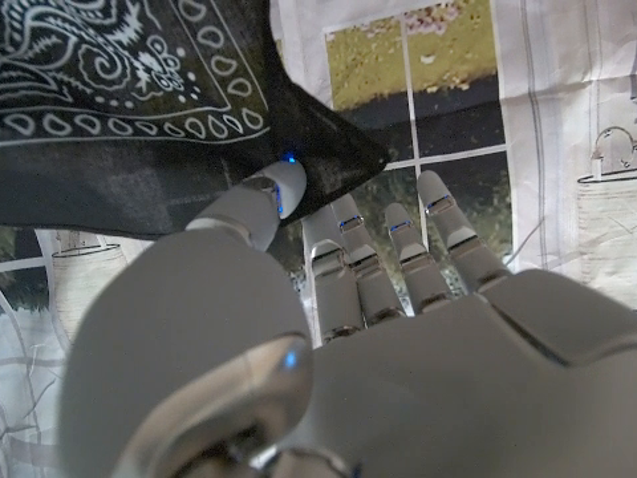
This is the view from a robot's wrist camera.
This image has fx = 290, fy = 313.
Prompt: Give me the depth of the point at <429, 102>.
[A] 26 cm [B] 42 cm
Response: A

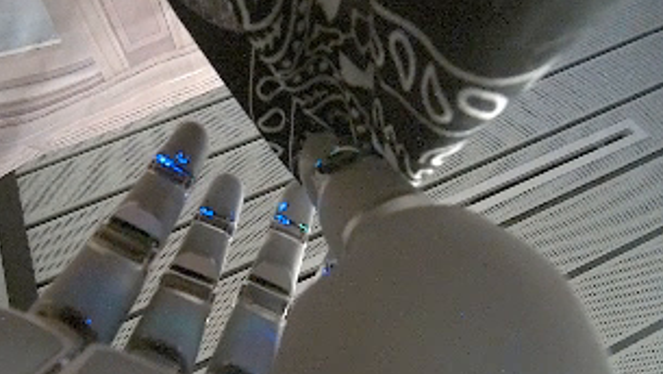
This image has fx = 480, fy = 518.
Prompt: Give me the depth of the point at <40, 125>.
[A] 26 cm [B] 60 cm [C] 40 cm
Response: B

